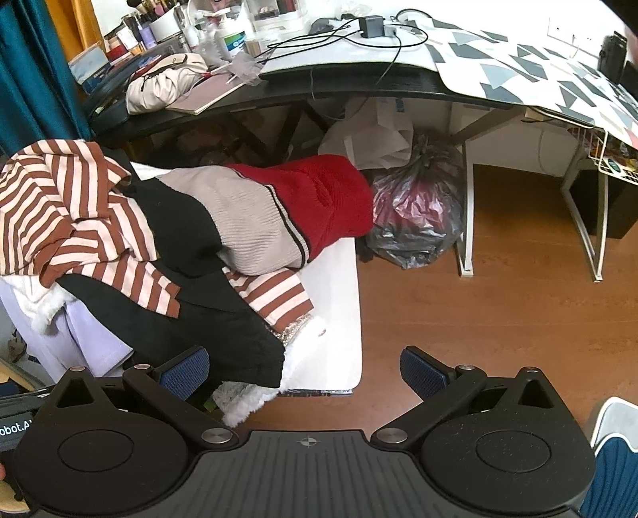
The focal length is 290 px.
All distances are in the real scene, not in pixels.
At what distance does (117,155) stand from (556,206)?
1737 mm

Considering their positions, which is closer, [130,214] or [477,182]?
[130,214]

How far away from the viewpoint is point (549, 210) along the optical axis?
1.059m

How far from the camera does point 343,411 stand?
877 mm

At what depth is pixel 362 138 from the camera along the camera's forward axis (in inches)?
33.47

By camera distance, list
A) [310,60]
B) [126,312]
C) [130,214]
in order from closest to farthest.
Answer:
[126,312]
[130,214]
[310,60]

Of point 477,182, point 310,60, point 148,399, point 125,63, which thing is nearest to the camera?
point 148,399

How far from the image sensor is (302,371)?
1.509ft

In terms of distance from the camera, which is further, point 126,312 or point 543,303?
point 543,303

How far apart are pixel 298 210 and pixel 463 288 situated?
78.5cm

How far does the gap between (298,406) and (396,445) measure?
936mm

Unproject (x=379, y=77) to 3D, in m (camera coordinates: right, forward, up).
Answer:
(0.150, 0.481, 0.401)

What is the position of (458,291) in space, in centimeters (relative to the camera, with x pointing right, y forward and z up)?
(56.5, 98.8, -4.8)

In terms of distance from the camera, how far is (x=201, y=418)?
6.4 centimetres

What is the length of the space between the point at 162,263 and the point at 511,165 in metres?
1.559

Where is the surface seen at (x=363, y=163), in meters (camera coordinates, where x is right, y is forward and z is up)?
(0.199, 0.933, 0.383)

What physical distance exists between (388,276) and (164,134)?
41.38 inches

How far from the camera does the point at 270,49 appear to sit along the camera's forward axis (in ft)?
2.078

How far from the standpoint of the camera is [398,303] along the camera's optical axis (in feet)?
3.344

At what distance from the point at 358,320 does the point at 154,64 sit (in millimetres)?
895

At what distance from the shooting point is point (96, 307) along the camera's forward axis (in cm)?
34.6

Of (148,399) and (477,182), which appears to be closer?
(148,399)

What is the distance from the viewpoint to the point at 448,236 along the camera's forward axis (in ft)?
3.077
